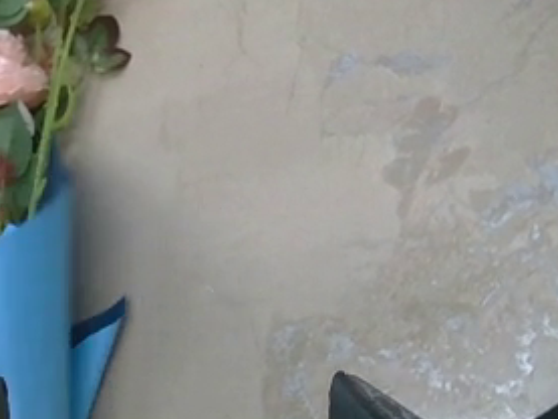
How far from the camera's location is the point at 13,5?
0.577 metres

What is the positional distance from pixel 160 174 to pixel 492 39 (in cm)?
21.6

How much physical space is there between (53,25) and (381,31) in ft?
0.780

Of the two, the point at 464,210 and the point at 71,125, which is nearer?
the point at 464,210

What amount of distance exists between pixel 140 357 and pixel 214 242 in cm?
8.5

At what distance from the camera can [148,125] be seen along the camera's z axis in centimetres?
54.4

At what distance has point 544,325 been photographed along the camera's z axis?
415 millimetres

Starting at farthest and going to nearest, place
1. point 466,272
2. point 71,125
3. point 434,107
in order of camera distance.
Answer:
point 71,125 → point 434,107 → point 466,272

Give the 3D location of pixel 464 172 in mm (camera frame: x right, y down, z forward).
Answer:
(101, -19, 460)

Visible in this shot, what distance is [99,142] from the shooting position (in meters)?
0.551

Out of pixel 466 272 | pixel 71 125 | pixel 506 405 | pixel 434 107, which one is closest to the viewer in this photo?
pixel 506 405

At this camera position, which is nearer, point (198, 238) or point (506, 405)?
point (506, 405)

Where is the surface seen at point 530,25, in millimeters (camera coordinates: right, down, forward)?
(140, -103, 482)

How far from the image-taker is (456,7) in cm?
50.2

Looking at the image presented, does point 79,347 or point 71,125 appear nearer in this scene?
point 79,347

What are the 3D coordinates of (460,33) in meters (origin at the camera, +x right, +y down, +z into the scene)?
(0.104, -0.102, 0.494)

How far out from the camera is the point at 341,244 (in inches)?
18.35

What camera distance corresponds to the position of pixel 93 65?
56.7cm

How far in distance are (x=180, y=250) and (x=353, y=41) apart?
6.66 inches

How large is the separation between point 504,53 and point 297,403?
231mm

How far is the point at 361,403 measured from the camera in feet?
0.410

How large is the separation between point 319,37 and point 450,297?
0.630 ft

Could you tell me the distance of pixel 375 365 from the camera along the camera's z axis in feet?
1.420
